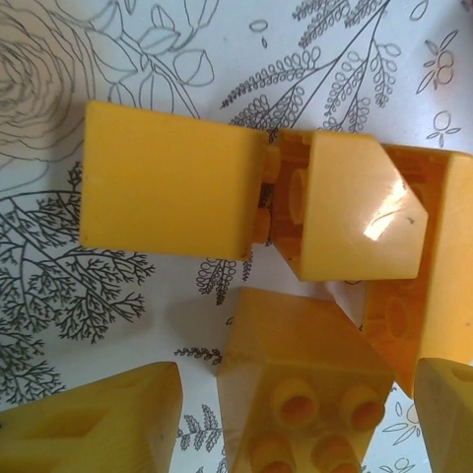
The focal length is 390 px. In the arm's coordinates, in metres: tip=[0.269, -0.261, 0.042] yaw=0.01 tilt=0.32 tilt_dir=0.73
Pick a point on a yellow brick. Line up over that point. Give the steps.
Yellow brick: pixel (303, 385)
Where the gripper would land: (298, 377)
Offset right in the image ≈ -0.002 m
Offset up in the image ≈ 0.007 m, ignoring height (the point only appears below the landing spot because of the viewpoint)
Image right, in the arm's axes = (cos(yaw), sin(yaw)) = (cos(0.01), sin(0.01)) = (1.000, 0.010)
Image up, in the arm's axes = (-sin(yaw), cos(yaw)) = (-0.010, 1.000)
Move = offset right × image right + offset up × image up = -0.002 × (1.000, 0.010) + 0.007 × (-0.010, 1.000) = (-0.002, 0.007) m
New position = tip + move = (0.269, -0.261) + (-0.002, 0.007) = (0.267, -0.254) m
Distance to move = √((-0.002)² + 0.007²) = 0.007 m
Lined up to begin with (within 0.02 m)? 0.007 < 0.02, so yes
